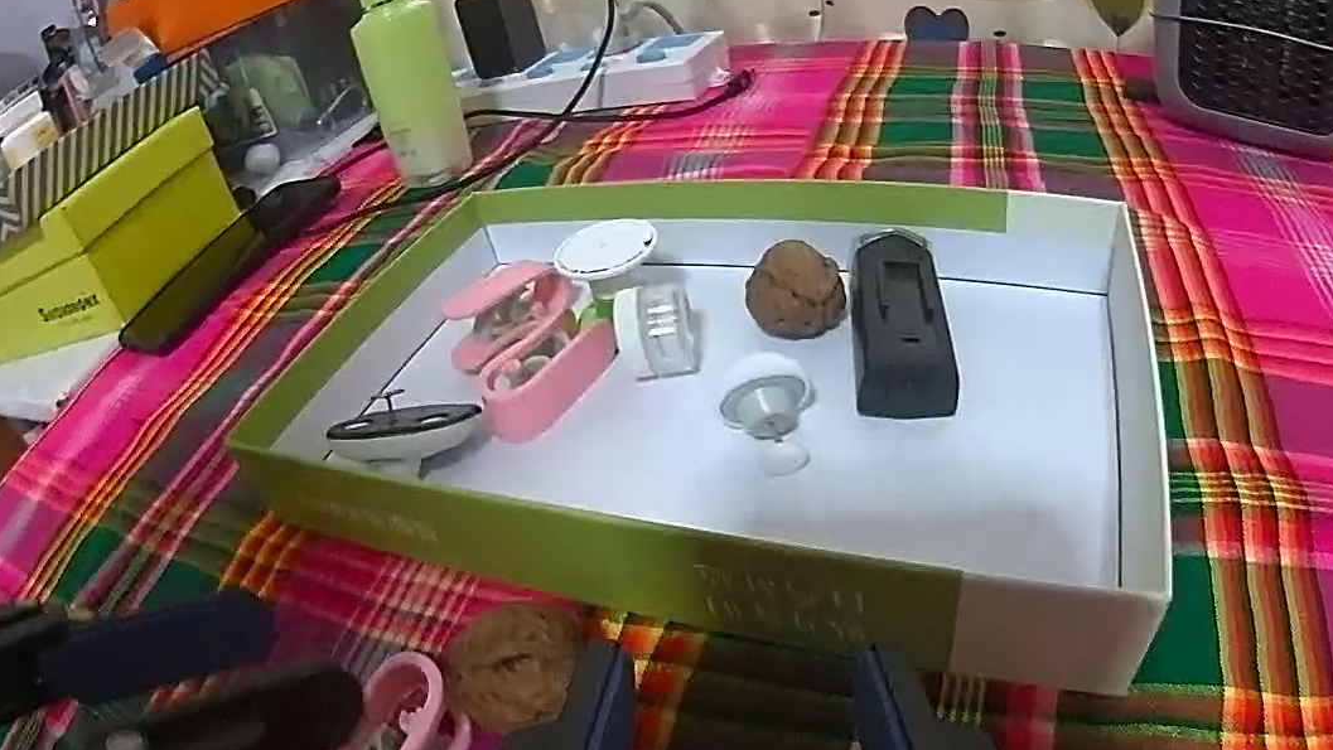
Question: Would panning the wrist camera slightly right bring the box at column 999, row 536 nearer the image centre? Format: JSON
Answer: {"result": "yes"}

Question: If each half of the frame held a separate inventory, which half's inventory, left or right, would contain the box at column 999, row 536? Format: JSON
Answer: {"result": "right"}

